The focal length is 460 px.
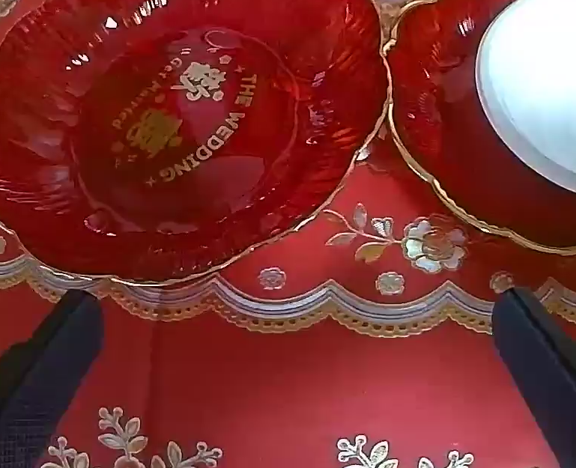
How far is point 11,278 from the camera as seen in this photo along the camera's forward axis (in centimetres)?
20.7

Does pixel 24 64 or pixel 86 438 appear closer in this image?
pixel 86 438

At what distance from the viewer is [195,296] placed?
20.1cm

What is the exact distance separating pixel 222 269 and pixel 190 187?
1.71 inches

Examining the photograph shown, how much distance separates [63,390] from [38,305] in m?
0.13

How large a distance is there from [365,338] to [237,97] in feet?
0.45

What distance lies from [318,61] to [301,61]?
12 millimetres

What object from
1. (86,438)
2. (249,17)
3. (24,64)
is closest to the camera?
(86,438)

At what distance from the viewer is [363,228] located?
0.21 metres

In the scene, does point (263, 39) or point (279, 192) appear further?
point (263, 39)

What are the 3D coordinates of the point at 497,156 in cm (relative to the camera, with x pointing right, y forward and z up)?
(10.4, 21.1, 3.6)

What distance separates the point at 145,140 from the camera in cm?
22.7

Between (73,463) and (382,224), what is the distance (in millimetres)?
180

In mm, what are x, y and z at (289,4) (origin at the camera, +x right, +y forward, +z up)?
(0, 221, 120)

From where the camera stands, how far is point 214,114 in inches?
9.05

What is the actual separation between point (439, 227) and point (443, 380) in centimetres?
6.9

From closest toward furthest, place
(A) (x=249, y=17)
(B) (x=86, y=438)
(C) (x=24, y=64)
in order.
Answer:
(B) (x=86, y=438) → (C) (x=24, y=64) → (A) (x=249, y=17)

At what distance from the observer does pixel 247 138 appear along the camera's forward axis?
0.736ft

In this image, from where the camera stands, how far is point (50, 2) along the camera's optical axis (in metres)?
0.20

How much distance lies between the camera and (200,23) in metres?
0.24

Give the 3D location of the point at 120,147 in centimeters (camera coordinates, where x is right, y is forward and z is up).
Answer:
(-8.7, 22.6, 4.3)

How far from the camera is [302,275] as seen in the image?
0.20 metres

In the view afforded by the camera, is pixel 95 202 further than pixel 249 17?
No
